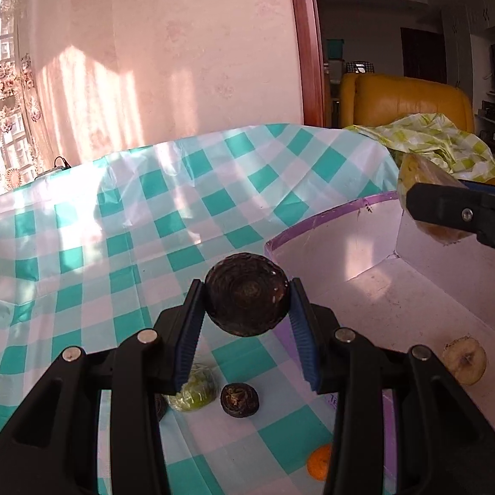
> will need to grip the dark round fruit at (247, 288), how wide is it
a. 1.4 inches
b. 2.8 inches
a. 1.4 inches
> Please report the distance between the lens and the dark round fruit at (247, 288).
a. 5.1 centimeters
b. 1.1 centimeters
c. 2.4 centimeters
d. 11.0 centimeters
d. 11.0 centimeters
